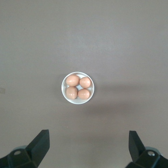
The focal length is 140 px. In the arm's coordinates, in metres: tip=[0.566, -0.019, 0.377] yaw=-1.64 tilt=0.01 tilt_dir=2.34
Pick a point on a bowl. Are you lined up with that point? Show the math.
Bowl: pixel (78, 101)
Going straight down, the gripper lands at: (96, 88)
Error right in the picture ≈ -0.068 m
Error up in the picture ≈ -0.045 m
Picture right, in the arm's axes = (cos(yaw), sin(yaw)) = (cos(-1.64), sin(-1.64)) = (-0.069, -0.998)
Picture up, in the arm's axes = (-sin(yaw), cos(yaw)) = (0.998, -0.069)
Move = error right * picture right + error up * picture up = -0.068 * (-0.069, -0.998) + (-0.045) * (0.998, -0.069) = (-0.040, 0.071) m
Target = tip + move = (0.566, -0.019) + (-0.040, 0.071) = (0.526, 0.052) m
Distance to move = sqrt((-0.040)^2 + 0.071^2) = 0.081 m
Lined up (within 0.02 m)? 0.081 >= 0.02, so no
